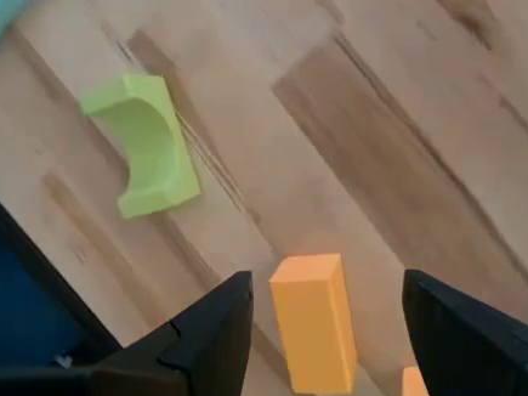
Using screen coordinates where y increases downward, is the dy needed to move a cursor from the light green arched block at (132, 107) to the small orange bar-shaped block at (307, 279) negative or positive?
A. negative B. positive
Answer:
B.
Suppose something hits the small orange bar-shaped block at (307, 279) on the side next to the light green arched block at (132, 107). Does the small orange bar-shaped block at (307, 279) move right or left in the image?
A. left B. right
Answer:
B.
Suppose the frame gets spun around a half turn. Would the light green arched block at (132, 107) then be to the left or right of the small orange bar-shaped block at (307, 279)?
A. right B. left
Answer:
A.
